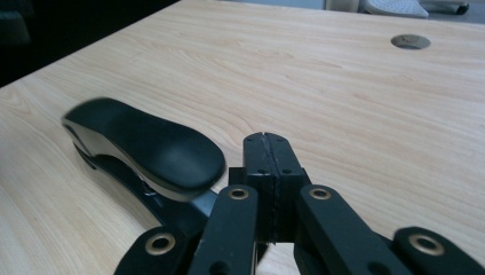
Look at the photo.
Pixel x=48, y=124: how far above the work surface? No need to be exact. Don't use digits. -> zero centimetres
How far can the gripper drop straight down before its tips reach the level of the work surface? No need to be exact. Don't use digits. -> ten centimetres
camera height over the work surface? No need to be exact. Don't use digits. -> nineteen centimetres
